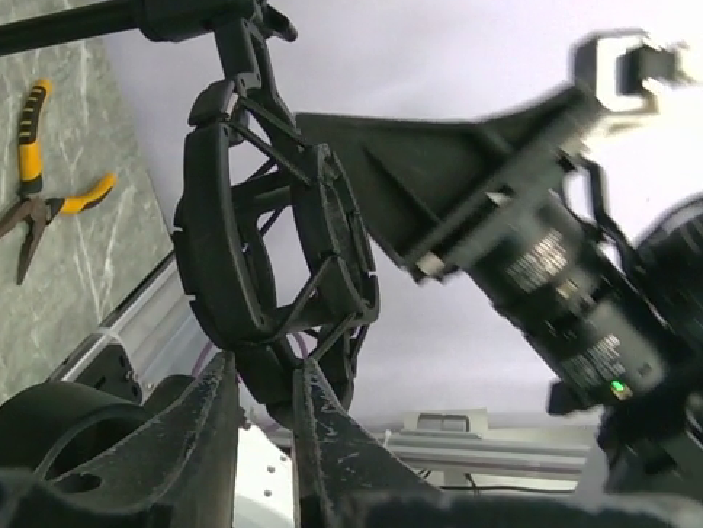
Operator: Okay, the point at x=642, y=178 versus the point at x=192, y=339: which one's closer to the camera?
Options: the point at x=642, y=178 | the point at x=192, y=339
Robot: the point at x=642, y=178
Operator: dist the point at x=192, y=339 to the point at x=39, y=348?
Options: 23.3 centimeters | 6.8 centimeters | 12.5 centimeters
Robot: 23.3 centimeters
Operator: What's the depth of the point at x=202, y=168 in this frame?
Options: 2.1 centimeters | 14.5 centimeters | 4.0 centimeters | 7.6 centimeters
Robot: 14.5 centimeters
